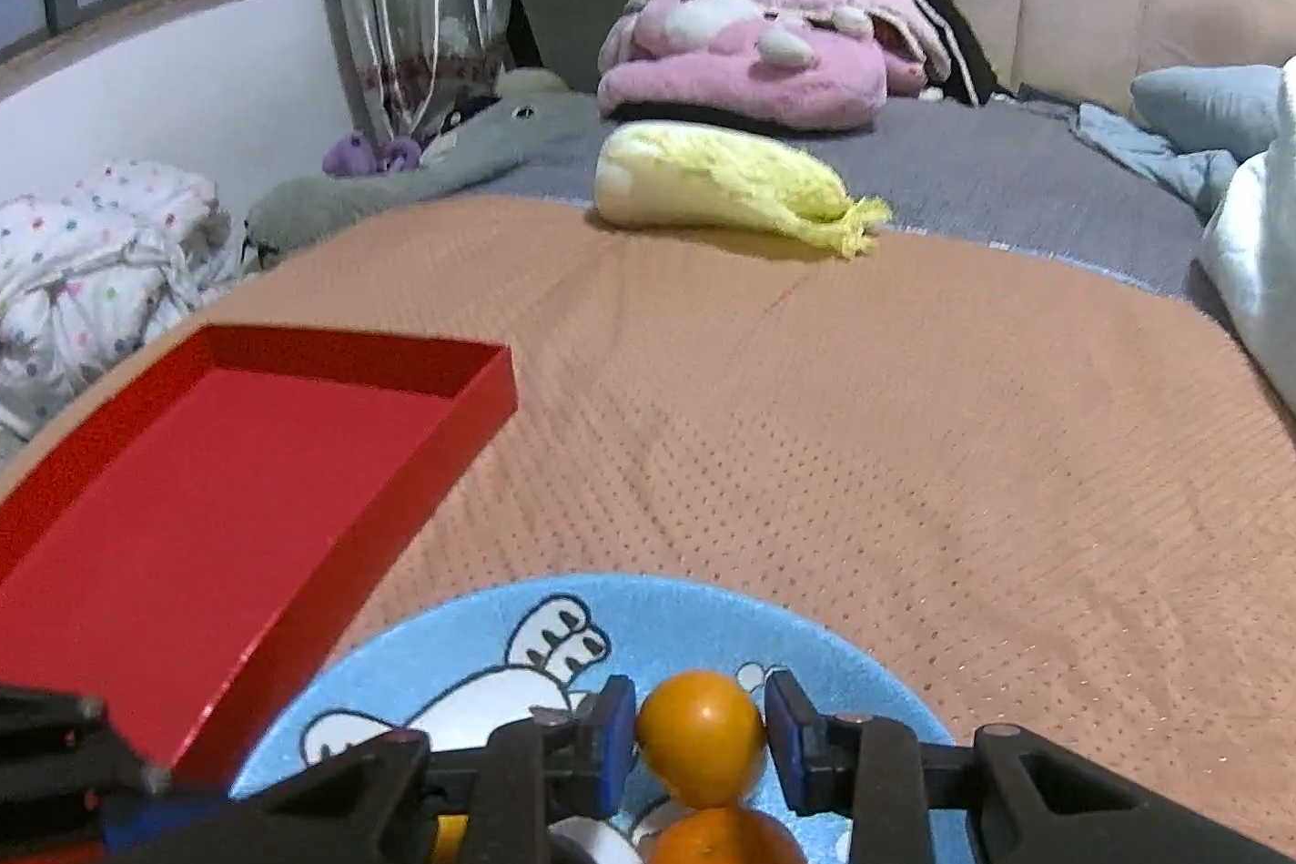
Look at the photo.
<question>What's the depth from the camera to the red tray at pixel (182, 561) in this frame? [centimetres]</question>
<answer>23.3</answer>
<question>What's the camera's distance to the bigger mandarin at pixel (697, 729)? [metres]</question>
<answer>0.131</answer>
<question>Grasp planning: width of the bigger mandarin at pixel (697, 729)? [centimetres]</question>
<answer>2.5</answer>
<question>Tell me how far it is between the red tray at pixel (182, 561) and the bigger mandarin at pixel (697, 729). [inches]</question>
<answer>9.7</answer>
